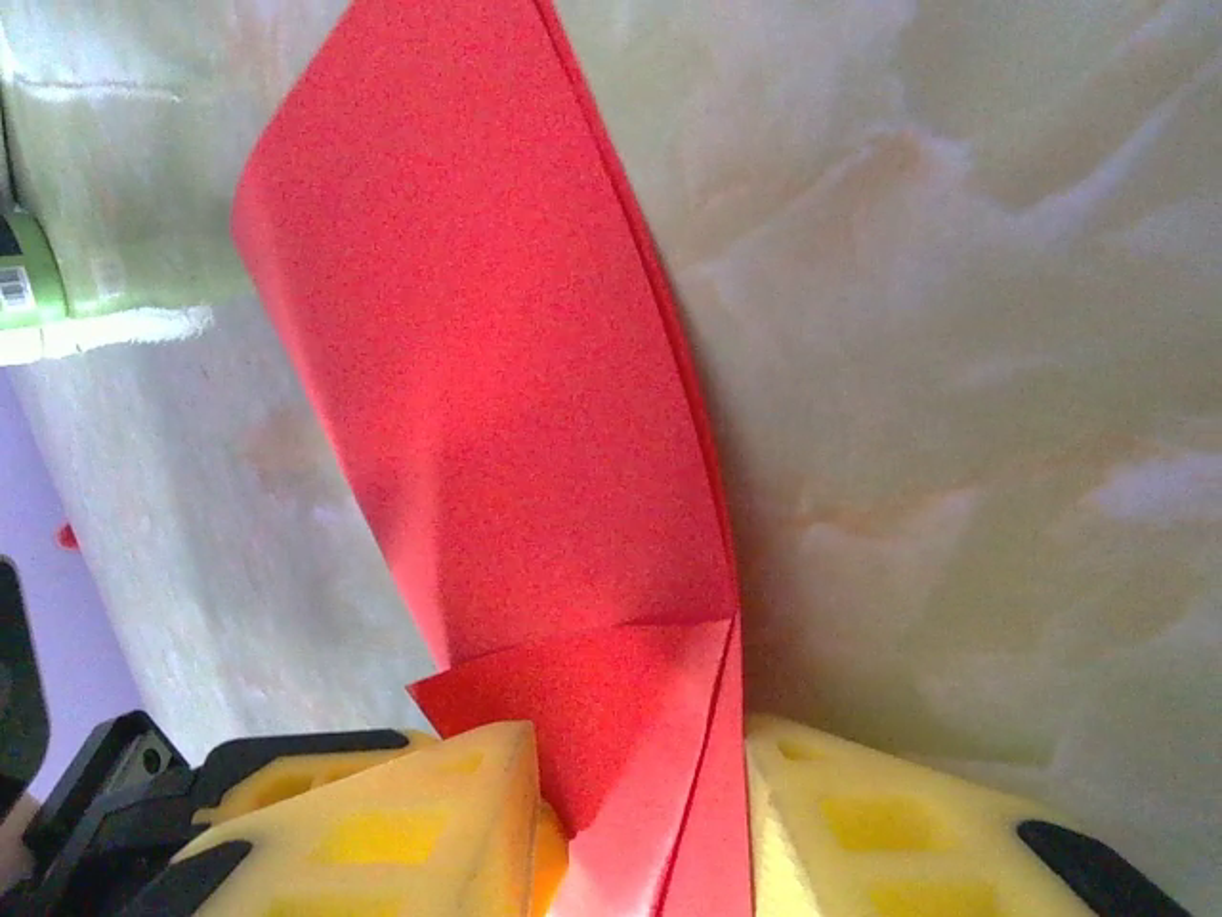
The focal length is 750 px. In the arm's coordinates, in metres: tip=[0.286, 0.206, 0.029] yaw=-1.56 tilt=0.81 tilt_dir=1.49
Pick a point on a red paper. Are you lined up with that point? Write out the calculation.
Red paper: at (440, 228)
Going straight down, the gripper lands at: (703, 698)
Offset right in the picture ≈ -0.049 m
Offset up in the picture ≈ 0.061 m
Picture right, in the arm's axes = (cos(yaw), sin(yaw)) = (cos(-1.56), sin(-1.56)) = (0.011, -1.000)
Picture up, in the arm's axes = (-sin(yaw), cos(yaw)) = (1.000, 0.011)
Move = offset right × picture right + offset up × picture up = -0.049 × (0.011, -1.000) + 0.061 × (1.000, 0.011) = (0.060, 0.050) m
Target = tip + move = (0.286, 0.206) + (0.060, 0.050) = (0.346, 0.256) m
Distance to move = √(0.060² + 0.050²) = 0.078 m
Lined up (within 0.02 m)? 0.078 ≥ 0.02, so no
